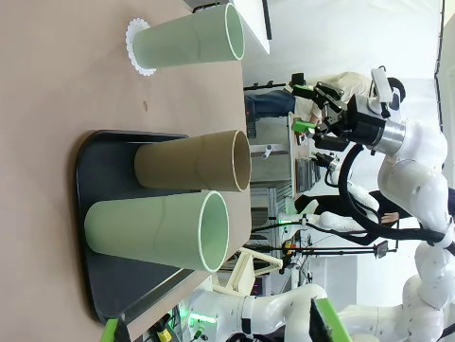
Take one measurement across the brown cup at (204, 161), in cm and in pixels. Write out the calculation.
Real span ≈ 16.7 cm
Edge pixels: (134, 161), (251, 161)
Span in pixels = 251 - 134 = 117 px
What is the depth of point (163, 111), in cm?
59.7
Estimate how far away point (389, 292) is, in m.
2.843
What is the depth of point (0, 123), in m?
0.264
